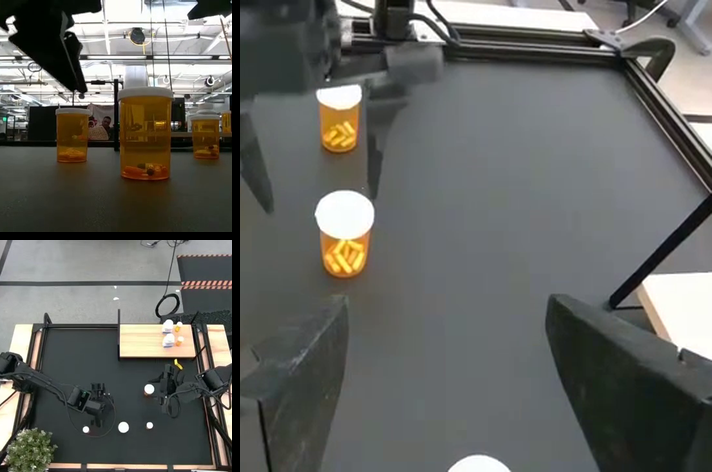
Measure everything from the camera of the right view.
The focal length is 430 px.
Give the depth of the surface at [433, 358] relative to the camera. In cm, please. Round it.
Looks like 34 cm.
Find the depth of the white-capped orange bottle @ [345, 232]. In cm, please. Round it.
I'd say 31 cm.
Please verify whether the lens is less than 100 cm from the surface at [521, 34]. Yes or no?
yes
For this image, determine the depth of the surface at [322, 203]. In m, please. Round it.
0.32 m, roughly.
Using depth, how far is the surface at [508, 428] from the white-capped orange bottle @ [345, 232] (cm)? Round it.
roughly 19 cm
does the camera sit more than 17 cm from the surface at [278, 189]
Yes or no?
yes
